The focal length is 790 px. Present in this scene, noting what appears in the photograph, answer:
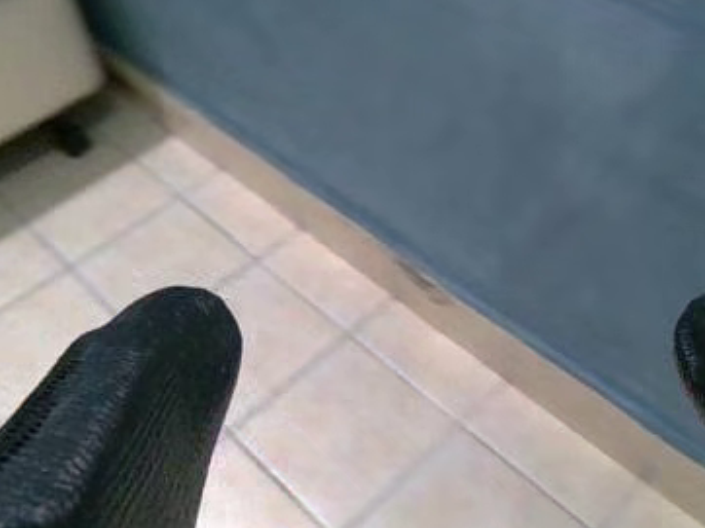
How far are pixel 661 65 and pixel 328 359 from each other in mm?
576

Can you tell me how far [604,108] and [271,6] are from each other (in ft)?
1.385

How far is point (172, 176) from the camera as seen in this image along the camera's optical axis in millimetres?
1213

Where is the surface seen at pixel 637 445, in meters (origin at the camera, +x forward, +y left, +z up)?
(0.795, -0.294, -0.187)

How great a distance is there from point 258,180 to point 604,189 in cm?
61.2

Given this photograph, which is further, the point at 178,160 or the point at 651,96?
the point at 178,160

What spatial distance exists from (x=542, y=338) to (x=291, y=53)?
1.348 feet

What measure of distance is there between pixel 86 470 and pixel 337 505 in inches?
32.48

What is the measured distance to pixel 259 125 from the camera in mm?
1045

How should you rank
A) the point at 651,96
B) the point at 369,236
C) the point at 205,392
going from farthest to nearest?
the point at 369,236, the point at 651,96, the point at 205,392

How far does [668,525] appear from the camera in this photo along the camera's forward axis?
78.1cm

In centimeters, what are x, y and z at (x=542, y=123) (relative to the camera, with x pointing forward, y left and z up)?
(61.5, -15.0, 11.0)

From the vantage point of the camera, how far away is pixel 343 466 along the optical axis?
87.7cm

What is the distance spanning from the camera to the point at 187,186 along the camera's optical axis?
1.192 meters

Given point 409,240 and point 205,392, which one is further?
point 409,240

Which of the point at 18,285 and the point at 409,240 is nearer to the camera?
the point at 409,240

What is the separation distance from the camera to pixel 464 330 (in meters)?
0.926

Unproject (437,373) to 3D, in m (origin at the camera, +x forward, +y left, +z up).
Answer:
(0.929, -0.101, -0.129)

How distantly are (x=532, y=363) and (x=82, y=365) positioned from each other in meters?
0.821

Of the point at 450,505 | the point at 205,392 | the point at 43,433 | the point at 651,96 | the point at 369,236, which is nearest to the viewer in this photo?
the point at 43,433

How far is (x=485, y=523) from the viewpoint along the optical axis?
2.673ft

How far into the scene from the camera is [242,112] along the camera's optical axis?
3.489ft

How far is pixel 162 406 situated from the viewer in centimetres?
7.6
